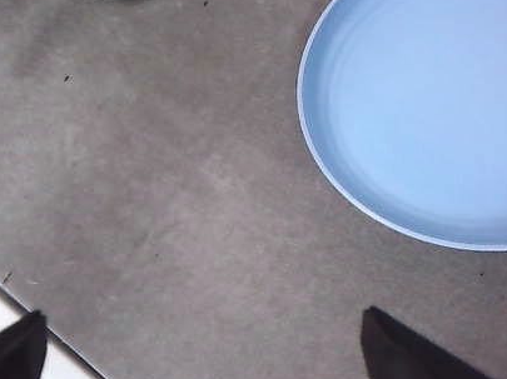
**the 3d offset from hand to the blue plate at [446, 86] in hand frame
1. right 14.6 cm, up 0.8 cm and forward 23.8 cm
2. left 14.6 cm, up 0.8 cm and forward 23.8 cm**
1

